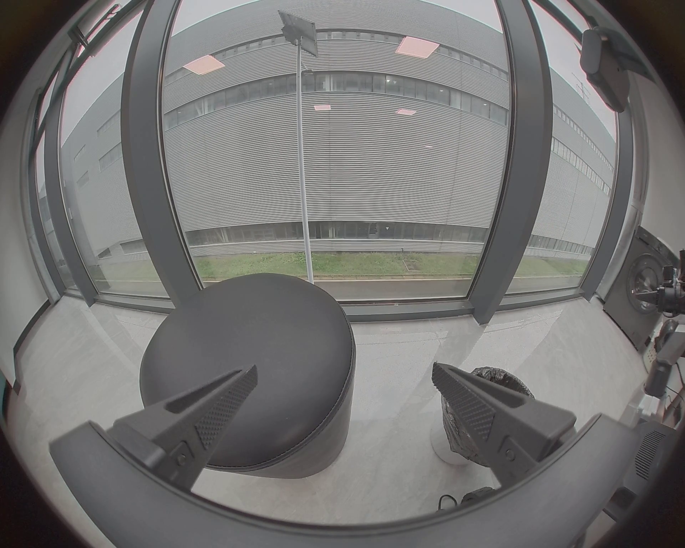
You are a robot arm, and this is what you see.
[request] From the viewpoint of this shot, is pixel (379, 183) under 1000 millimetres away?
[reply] yes
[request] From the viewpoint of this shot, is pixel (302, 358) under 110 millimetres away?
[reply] no
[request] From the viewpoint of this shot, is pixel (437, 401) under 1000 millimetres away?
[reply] yes
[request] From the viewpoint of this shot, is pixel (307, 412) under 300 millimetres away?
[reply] yes
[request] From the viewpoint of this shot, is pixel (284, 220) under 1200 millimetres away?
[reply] yes
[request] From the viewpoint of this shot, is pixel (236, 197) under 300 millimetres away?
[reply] no
